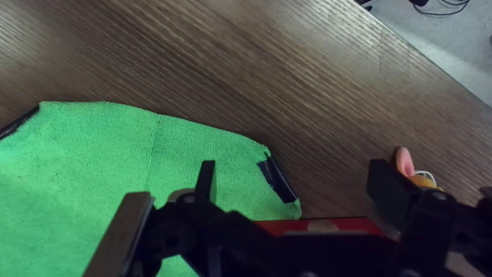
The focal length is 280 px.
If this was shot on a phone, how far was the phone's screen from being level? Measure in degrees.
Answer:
16°
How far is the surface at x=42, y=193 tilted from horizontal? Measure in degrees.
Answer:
2°
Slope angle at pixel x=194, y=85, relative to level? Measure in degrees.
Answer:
0°
